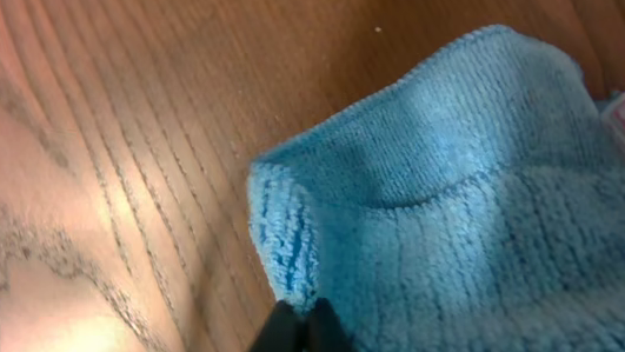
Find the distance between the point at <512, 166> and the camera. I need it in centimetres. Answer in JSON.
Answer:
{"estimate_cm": 11.4}
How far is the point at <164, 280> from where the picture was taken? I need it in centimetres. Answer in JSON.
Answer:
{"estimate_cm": 13.8}
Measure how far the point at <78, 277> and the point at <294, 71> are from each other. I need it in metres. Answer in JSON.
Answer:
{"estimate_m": 0.112}
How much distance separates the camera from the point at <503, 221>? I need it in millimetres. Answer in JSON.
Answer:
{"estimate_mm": 109}
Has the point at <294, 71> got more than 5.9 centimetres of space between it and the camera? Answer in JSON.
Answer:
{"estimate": true}
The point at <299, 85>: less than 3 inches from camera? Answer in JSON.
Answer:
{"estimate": false}
